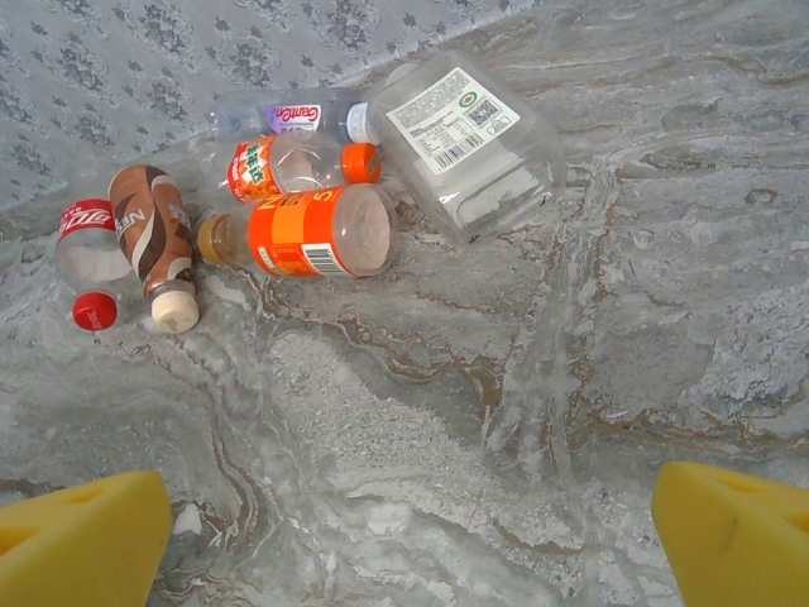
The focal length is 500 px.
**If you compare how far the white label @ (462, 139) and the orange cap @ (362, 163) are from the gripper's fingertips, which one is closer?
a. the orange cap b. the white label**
b

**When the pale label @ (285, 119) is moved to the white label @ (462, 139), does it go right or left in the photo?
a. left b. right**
b

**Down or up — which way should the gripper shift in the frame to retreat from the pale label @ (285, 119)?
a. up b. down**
b

